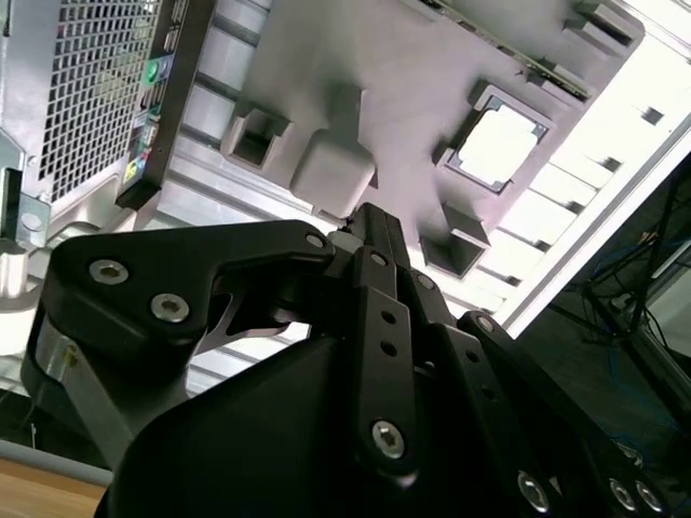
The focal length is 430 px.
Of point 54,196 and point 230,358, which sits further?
point 230,358

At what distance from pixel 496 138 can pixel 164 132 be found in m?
0.229

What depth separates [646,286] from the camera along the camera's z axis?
107.4cm

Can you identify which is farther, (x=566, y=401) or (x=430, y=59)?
(x=430, y=59)

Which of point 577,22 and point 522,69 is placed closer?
point 577,22

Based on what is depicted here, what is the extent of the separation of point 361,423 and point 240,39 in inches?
11.21

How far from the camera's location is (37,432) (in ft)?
6.013

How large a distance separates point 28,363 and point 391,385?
2.77 inches

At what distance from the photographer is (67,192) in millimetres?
214

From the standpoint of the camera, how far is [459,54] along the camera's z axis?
0.277 metres

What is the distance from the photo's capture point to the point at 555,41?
270 millimetres

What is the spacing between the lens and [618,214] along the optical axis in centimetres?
33.7

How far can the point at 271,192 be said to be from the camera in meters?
0.339

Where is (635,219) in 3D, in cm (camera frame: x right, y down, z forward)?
(85.3, -10.6, 124.0)

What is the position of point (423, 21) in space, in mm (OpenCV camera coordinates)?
(50, -148, 267)

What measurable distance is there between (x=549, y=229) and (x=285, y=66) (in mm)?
240

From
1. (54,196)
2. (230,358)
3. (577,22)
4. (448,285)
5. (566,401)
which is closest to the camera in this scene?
(566,401)

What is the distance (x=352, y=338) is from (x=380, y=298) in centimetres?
1.6

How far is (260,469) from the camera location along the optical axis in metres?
0.059

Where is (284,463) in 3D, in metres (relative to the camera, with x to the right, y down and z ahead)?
(-0.009, 0.030, 0.062)

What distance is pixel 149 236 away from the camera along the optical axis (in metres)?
0.089

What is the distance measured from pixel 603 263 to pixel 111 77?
1425mm

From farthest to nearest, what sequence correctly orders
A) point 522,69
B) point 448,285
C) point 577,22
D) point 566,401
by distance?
1. point 448,285
2. point 522,69
3. point 577,22
4. point 566,401
